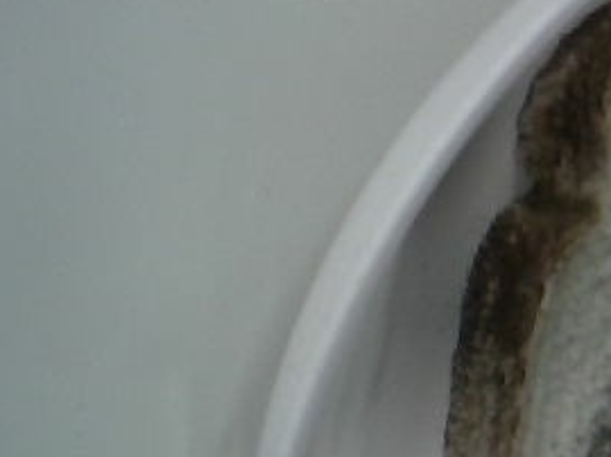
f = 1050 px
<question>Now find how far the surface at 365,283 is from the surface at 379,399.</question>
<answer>2.5 centimeters</answer>
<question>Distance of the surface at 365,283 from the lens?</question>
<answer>15.6 centimeters</answer>
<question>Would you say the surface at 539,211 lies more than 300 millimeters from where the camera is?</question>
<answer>nope</answer>
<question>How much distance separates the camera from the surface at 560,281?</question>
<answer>16.6 centimeters</answer>
